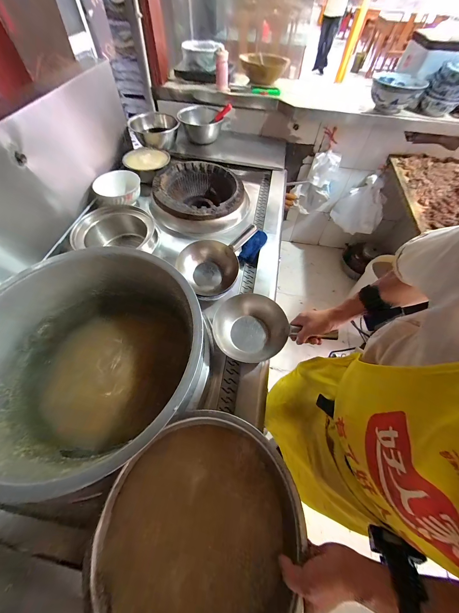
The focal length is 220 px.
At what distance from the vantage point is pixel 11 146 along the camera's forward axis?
2.094ft

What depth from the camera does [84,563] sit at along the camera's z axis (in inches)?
15.74

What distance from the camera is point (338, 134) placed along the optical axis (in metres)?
1.373

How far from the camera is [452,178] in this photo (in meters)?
1.214

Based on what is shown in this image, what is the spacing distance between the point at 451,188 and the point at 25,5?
254.1cm

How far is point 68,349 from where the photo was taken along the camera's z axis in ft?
2.369

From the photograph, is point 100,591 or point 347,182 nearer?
point 100,591

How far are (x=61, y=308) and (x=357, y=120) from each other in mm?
1782

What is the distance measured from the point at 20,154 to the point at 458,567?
4.024 ft

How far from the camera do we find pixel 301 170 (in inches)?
58.83

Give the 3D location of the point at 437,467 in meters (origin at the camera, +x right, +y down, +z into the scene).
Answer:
(0.194, 0.150, 0.203)

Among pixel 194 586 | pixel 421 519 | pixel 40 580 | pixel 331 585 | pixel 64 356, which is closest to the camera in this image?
pixel 421 519

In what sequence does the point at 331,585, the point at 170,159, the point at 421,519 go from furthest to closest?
the point at 170,159 > the point at 331,585 > the point at 421,519

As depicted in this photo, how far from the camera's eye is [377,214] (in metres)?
1.590

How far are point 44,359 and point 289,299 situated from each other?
1480 mm

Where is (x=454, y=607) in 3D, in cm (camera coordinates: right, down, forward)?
(28.0, 37.4, 27.0)

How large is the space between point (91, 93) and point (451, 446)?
1.523 m

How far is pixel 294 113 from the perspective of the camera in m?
1.229

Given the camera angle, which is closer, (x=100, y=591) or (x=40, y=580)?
(x=100, y=591)

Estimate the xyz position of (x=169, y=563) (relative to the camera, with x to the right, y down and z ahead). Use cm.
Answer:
(-10.6, 44.9, 38.0)

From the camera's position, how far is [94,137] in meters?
1.034

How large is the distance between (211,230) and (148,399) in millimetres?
690

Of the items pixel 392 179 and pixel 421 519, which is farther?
pixel 392 179
